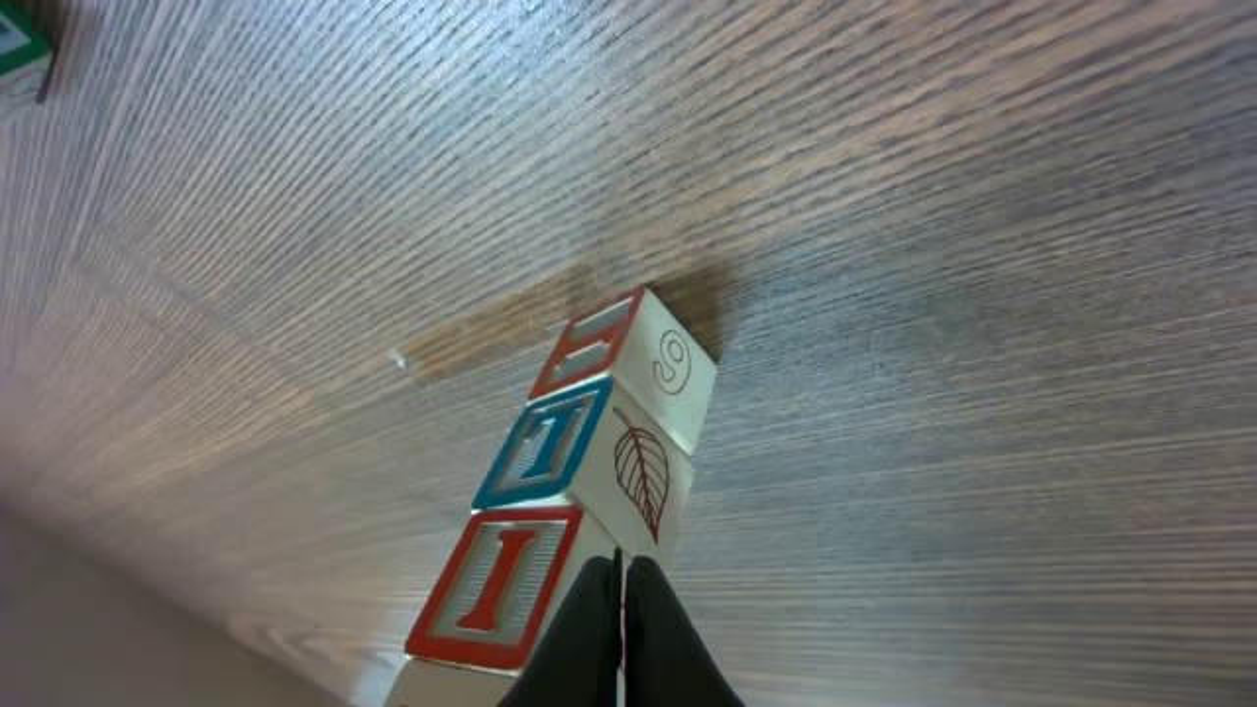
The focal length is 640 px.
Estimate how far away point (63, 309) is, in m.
0.26
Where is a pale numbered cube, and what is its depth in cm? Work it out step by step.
Position in the image: (525, 548)
Endpoints: (443, 661), (564, 506)
Span in pixels = √((564 - 443)² + (661 - 506)²) = 197 px
True span ≈ 3.2 cm
Depth = focal length × true span / span in pixels = 640 × 3.2 / 197 = 10.4 cm
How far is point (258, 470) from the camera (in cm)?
32.0
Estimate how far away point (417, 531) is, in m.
0.31
